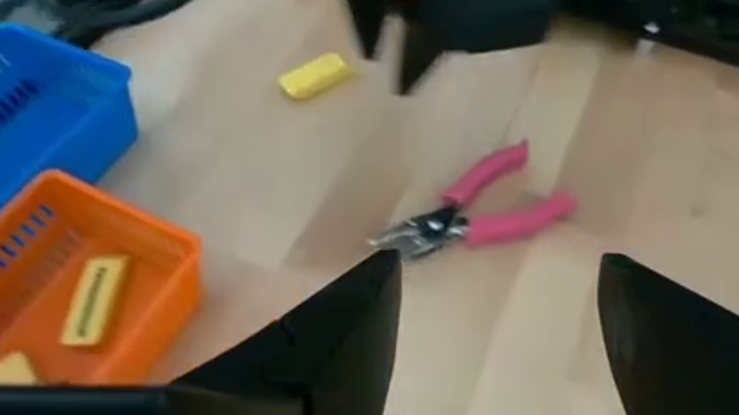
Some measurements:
If this image is rotated 90 degrees counterclockwise, would the yellow eraser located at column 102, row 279 end up below or above the gripper?
Below

Taking max over x of the image's centre point and the yellow eraser, which would be picked, the centre or the object?
The centre

If the robot's rightward approach in the camera view was meant to end in line with the small yellow block located at column 6, row 366, which error did it make, overshot or stopped short?
Overshot

